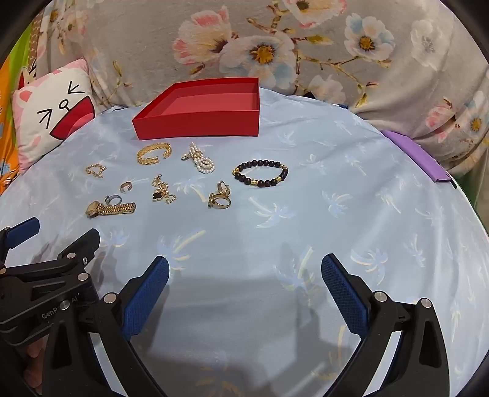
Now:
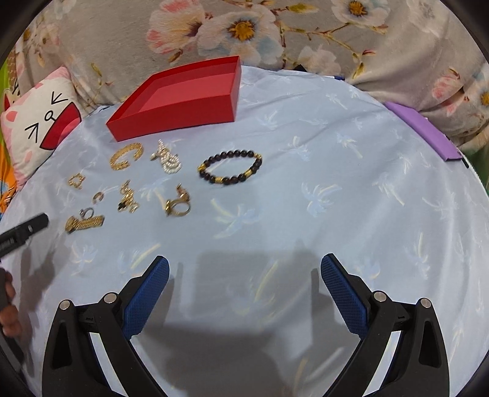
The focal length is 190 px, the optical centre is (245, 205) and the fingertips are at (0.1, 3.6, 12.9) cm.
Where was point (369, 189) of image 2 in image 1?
[373, 199]
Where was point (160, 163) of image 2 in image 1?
[194, 163]
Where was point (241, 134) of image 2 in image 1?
[266, 148]
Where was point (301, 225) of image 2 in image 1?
[326, 222]
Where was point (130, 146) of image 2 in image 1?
[157, 144]
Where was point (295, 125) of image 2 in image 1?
[310, 145]
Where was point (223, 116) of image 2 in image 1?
[247, 130]
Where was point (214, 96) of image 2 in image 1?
[239, 111]
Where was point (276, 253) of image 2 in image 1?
[311, 241]
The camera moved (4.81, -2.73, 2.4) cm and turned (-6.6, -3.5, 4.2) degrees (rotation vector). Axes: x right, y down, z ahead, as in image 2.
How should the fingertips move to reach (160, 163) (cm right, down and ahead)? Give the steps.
In image 1: (194, 163)
Lens distortion: too large to triangulate
Estimated depth ≈ 22.6 cm
Right of the camera ≈ -11.1 cm
Down from the camera ≈ -5.4 cm
From the fingertips = (right, down, depth) − fingertips = (-11.1, -5.4, 22.6) − (0.1, 3.6, 12.9) = (-11.2, -9.0, 9.7) cm
If I closed now, would that point be between the fingertips? no
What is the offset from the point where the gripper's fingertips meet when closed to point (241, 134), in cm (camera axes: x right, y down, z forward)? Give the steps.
In image 1: (266, 148)
Lens distortion: small
Corrected for the turn = (266, 148) rotated by (6.6, 3.5, -4.2) degrees = (274, 121)
Shift in x = 274 − 241 = 33 px
Pixels from centre = 274 − 245 = 29 px
Depth = (focal length × move right − pixels from centre × move ahead) / shift = (190 × 4.81 − 29 × 2.4) / 33 = (913.9 − 69.6) / 33 = 844.3 / 33 = 25.6 cm
Right of the camera ≈ -0.6 cm
Down from the camera ≈ -10.0 cm
From the fingertips = (right, down, depth) − fingertips = (-0.6, -10.0, 25.6) − (0.1, 3.6, 12.9) = (-0.7, -13.6, 12.7) cm
If I closed now, would that point be between the fingertips? no
